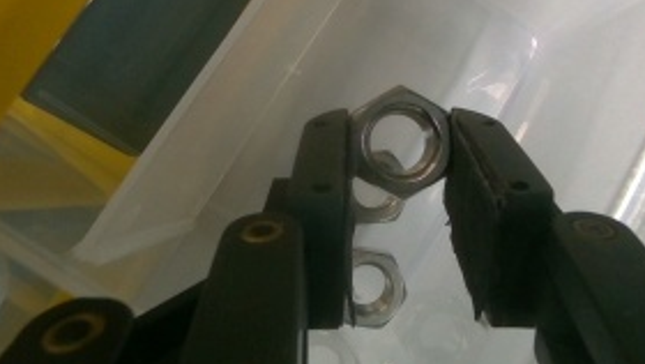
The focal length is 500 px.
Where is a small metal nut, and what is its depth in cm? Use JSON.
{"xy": [401, 183], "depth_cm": 9.1}
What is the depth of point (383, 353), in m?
0.18
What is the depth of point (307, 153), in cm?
8.5
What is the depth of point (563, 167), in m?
0.19
